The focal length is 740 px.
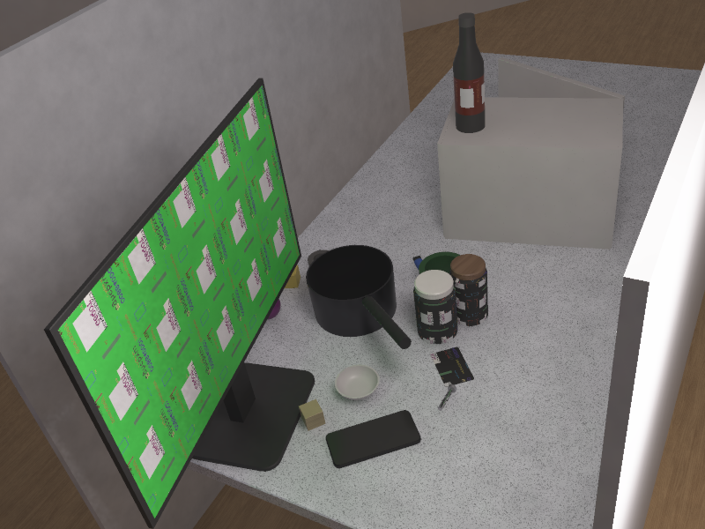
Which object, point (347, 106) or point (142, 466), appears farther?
point (347, 106)

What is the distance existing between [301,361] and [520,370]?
0.40 meters

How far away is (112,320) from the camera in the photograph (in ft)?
2.91

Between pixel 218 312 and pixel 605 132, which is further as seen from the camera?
pixel 605 132

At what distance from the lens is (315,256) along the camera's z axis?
161.7 centimetres

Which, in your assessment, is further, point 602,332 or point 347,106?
point 347,106

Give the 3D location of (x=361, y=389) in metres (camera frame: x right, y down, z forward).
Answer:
(0.016, 0.221, 1.316)

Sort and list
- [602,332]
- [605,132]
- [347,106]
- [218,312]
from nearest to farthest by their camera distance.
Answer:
[218,312], [602,332], [605,132], [347,106]

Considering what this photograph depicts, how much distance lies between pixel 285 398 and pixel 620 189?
3.001 feet

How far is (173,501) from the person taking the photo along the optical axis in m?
1.88

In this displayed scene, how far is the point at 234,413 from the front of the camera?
4.179 feet

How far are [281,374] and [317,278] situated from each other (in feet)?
0.75

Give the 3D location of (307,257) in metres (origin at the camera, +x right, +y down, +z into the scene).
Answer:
(-0.096, -0.014, 1.614)

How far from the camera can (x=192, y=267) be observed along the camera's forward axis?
1.06 metres

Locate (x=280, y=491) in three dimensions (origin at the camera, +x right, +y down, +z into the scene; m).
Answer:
(-0.113, 0.358, 1.175)

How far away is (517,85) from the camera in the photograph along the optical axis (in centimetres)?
176.0

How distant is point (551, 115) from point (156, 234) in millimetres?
906

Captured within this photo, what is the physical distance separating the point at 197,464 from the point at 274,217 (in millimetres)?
439

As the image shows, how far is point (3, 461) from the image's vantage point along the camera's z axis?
7.400 ft

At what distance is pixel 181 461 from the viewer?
3.514 ft

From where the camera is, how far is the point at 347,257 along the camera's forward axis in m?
1.51

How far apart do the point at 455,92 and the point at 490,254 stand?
13.60 inches

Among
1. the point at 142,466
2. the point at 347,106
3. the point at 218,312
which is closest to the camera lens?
the point at 142,466
